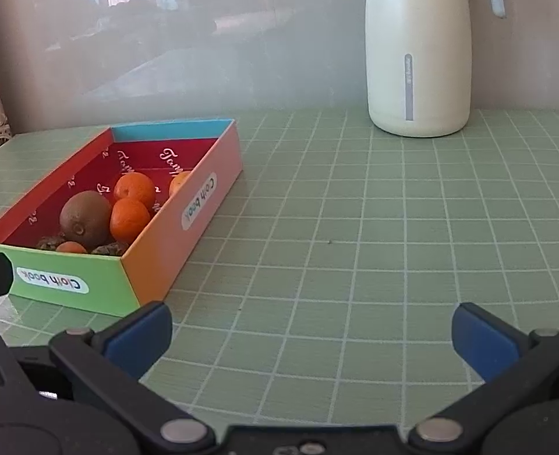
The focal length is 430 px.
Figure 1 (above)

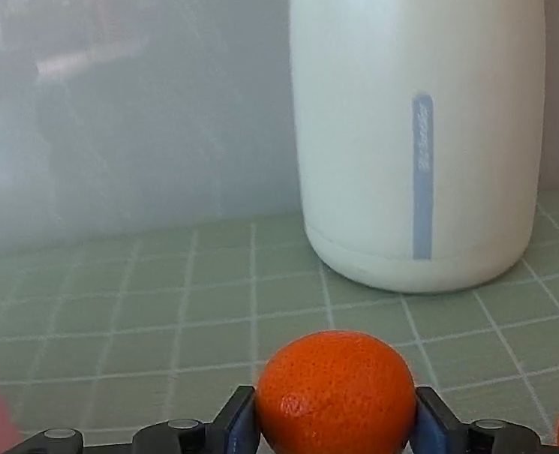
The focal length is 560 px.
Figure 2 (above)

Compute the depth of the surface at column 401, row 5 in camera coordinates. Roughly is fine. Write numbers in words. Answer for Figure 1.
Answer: Forty-one centimetres
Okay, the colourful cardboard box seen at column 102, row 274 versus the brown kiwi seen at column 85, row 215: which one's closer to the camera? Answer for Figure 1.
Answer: The colourful cardboard box
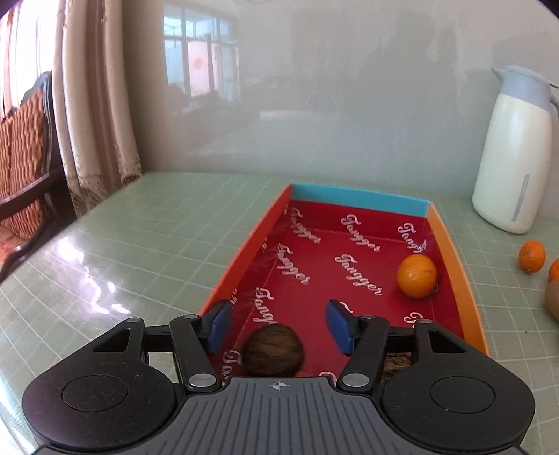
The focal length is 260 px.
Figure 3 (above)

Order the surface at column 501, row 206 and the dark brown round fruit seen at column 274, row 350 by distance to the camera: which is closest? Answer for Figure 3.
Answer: The dark brown round fruit seen at column 274, row 350
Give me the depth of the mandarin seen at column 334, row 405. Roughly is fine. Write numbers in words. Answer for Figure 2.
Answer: Twelve centimetres
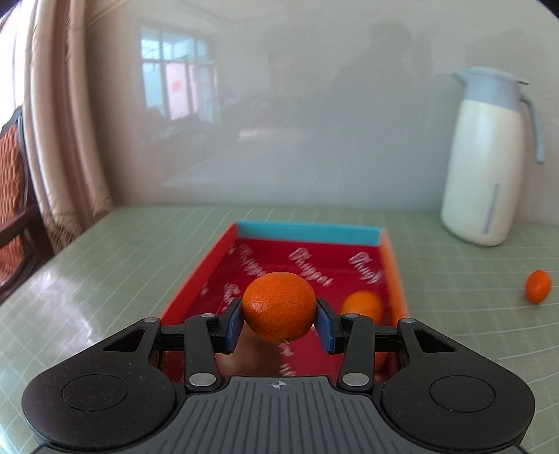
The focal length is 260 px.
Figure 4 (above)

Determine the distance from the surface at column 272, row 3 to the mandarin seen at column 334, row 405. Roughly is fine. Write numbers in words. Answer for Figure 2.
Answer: Twenty-eight centimetres
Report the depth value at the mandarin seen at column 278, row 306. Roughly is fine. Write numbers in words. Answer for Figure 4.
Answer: Twelve centimetres
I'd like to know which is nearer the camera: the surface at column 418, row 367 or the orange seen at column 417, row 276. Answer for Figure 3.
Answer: The surface at column 418, row 367
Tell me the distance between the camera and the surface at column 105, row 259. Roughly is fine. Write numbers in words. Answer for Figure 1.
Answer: Twenty-six centimetres
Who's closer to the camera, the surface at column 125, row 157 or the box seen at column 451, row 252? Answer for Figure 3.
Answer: The box seen at column 451, row 252
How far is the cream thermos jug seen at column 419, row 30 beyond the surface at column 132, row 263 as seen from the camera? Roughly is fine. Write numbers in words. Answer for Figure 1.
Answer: Fourteen centimetres
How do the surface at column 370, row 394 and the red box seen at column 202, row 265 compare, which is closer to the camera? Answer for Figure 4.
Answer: The surface at column 370, row 394
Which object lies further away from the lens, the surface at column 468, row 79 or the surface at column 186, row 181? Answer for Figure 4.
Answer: The surface at column 186, row 181
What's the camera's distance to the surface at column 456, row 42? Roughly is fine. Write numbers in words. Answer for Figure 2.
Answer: Twenty-two centimetres
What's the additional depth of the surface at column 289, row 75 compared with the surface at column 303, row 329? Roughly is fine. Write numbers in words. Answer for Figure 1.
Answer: Thirty-three centimetres
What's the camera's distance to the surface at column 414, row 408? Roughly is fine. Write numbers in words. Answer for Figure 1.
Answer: Twenty-one centimetres
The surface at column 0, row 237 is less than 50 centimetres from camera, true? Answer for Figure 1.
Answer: Yes
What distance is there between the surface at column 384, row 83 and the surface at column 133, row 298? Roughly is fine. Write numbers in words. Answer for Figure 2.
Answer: Seventeen centimetres
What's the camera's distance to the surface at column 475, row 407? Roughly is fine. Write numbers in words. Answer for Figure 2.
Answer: Twenty centimetres
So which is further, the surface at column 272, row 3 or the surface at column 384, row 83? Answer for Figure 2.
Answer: The surface at column 272, row 3
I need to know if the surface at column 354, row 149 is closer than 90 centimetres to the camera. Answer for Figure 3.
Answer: Yes
